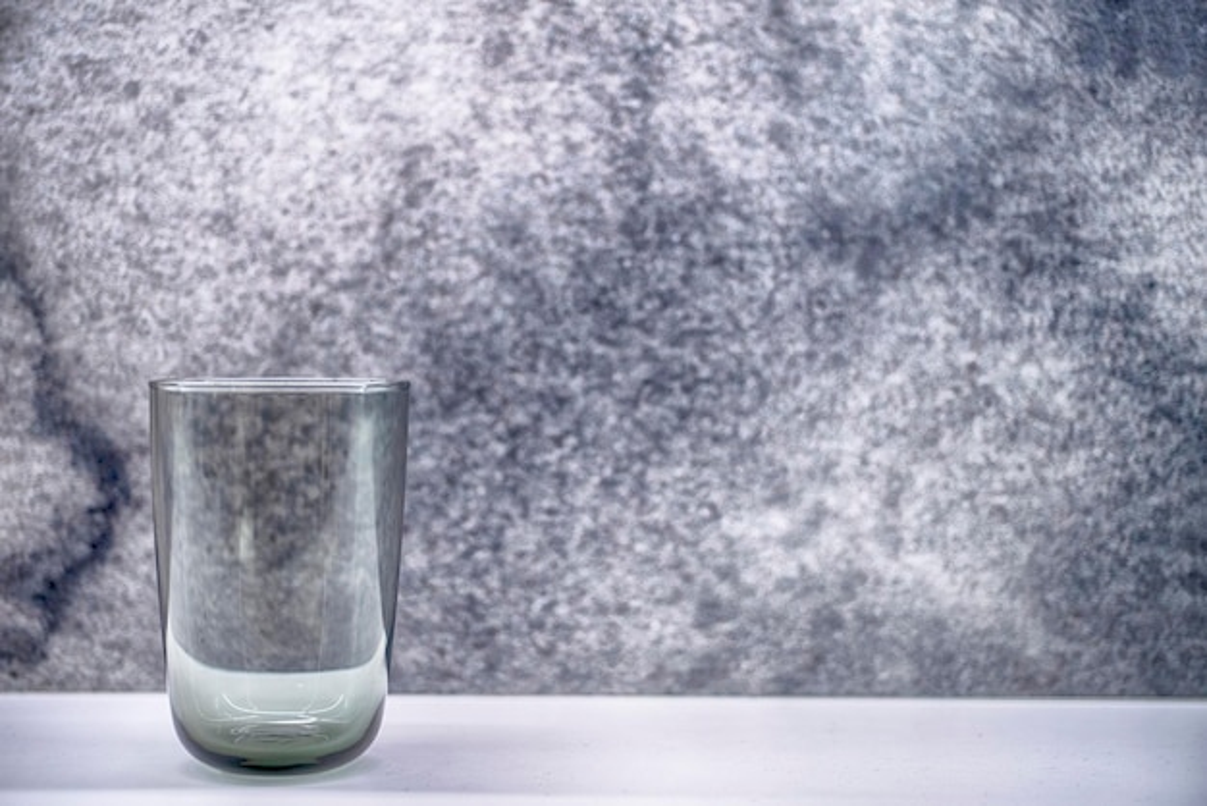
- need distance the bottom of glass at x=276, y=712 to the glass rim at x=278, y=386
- 10.7 centimeters
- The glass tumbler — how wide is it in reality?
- roughly 7.2 centimeters
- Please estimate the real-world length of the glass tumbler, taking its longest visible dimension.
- Best guess, 11.7 centimeters.
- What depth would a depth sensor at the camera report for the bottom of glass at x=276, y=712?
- It's roughly 58.4 centimeters from the lens.
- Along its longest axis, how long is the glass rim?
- around 8.3 centimeters
